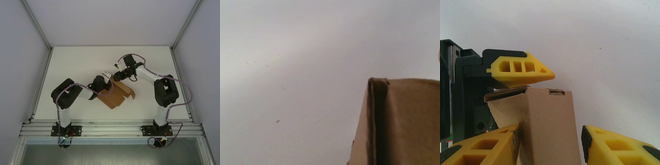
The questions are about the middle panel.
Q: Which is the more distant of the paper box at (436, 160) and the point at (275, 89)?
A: The point at (275, 89).
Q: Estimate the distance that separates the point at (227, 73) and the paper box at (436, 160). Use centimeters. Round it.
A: 17 cm.
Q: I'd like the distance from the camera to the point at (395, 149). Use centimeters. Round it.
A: 6 cm.
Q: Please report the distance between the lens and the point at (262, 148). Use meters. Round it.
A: 0.14 m.
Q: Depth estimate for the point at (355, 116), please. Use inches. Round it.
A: 6 in.
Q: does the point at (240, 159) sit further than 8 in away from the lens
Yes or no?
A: No.
